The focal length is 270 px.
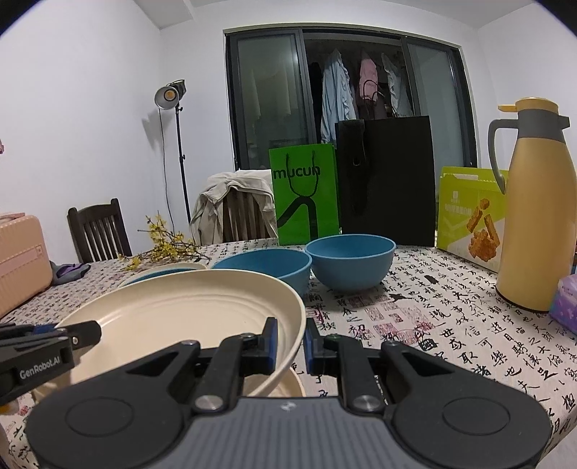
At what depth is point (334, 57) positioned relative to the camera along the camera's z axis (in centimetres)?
229.4

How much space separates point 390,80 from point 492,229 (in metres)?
2.988

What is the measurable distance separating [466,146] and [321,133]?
5.203 ft

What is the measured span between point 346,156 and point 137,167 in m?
1.530

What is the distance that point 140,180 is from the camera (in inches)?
62.66

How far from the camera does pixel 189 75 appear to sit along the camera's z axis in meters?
1.758

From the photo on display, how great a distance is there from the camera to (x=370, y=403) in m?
0.054

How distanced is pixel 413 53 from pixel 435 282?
2.735m

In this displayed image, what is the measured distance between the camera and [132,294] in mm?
202

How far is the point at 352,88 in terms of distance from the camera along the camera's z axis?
2460mm

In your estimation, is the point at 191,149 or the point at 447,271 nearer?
the point at 447,271

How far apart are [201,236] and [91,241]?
2.028ft

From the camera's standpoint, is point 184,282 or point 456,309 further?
point 456,309

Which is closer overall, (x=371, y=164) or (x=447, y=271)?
(x=447, y=271)

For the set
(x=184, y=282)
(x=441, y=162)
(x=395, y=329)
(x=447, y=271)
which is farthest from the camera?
(x=441, y=162)

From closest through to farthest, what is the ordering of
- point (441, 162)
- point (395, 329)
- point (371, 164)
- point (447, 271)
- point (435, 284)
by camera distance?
point (395, 329) < point (435, 284) < point (447, 271) < point (371, 164) < point (441, 162)

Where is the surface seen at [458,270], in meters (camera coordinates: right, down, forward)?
(0.339, 0.019, 0.462)

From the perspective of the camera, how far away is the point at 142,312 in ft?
0.645

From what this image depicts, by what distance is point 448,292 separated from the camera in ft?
1.268

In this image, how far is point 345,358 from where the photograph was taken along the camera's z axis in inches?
3.11

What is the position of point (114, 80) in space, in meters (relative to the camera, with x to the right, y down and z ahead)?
(-1.098, -1.129, 1.118)

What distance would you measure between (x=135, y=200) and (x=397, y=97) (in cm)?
291.6

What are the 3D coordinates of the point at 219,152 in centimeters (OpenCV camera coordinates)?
(-55.9, -86.1, 196.7)
